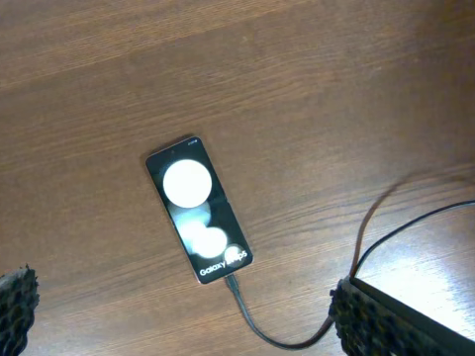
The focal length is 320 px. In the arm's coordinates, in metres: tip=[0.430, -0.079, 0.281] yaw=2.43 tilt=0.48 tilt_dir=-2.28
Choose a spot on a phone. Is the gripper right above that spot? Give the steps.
Phone: at (181, 169)
Going straight down, the gripper lands at: (189, 213)
Offset right in the image ≈ -0.010 m
Offset up in the image ≈ 0.052 m
Image right, in the arm's axes = (cos(yaw), sin(yaw)) = (cos(2.43), sin(2.43)) = (-0.757, 0.653)
Image up, in the arm's axes = (-sin(yaw), cos(yaw)) = (-0.653, -0.757)
Move = offset right × image right + offset up × image up = -0.010 × (-0.757, 0.653) + 0.052 × (-0.653, -0.757) = (-0.026, -0.046) m
Target = tip + move = (0.430, -0.079) + (-0.026, -0.046) = (0.404, -0.125) m
Distance to move = √((-0.026)² + (-0.046)²) = 0.053 m
Lined up (within 0.02 m)? 0.053 ≥ 0.02, so no
